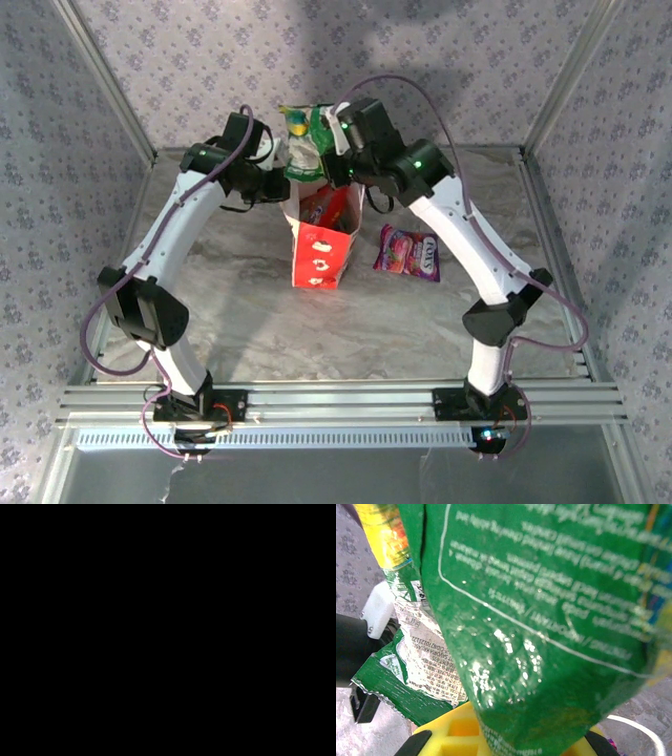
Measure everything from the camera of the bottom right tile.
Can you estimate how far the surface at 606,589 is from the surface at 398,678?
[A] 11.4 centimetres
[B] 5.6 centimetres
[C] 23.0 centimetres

[A] 11.4 centimetres

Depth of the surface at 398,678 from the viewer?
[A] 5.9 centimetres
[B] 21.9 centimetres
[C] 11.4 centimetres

[C] 11.4 centimetres

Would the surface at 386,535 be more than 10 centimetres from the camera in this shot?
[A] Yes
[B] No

[B] No

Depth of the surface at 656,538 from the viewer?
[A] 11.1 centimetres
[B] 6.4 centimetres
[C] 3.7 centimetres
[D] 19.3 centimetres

[C] 3.7 centimetres

